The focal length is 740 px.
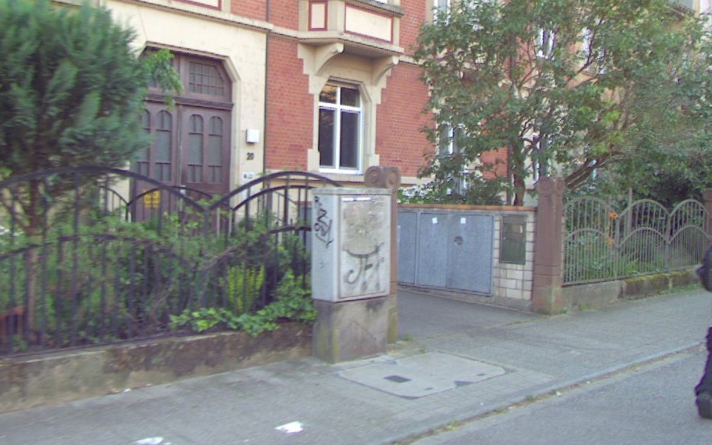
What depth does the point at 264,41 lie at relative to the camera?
13.9 m

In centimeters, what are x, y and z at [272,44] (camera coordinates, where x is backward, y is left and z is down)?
(-1429, 163, -337)

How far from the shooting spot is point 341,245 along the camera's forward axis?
21.3 feet

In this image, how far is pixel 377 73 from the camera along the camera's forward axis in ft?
54.2

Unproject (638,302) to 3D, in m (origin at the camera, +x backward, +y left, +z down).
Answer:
(-11.54, -4.10, 1.11)

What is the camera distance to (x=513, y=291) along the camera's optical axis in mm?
10516

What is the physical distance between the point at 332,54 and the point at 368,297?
9202mm

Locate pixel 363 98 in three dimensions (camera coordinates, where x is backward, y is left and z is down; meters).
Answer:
(-16.71, -0.15, -2.69)

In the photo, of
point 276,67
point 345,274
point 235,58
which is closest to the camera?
point 345,274

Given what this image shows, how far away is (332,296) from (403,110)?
1132 cm

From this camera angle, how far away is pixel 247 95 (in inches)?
539

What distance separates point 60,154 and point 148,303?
54.6 inches

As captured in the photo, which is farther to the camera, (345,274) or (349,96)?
(349,96)

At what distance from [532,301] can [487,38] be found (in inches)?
153

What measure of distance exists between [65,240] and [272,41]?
32.7 feet

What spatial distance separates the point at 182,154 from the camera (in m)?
12.9

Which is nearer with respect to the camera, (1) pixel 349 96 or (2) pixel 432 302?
(2) pixel 432 302

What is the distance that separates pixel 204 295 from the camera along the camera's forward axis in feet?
24.1

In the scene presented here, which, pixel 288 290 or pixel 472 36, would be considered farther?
pixel 472 36

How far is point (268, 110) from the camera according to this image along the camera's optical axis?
14.2m

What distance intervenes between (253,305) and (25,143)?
2.63m

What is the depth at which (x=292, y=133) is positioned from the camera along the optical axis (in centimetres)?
1482

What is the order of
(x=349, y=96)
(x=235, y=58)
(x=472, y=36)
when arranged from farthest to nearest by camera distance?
1. (x=349, y=96)
2. (x=235, y=58)
3. (x=472, y=36)
